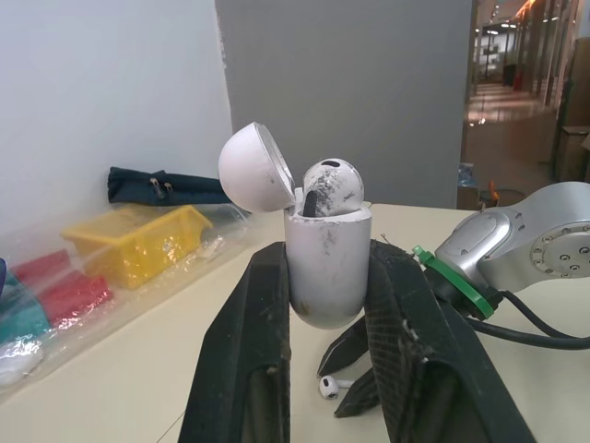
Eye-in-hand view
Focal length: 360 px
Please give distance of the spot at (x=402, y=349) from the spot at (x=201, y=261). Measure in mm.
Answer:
474 mm.
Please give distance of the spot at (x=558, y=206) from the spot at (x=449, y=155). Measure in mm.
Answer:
602 mm.
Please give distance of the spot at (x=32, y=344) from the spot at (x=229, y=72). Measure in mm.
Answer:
709 mm.
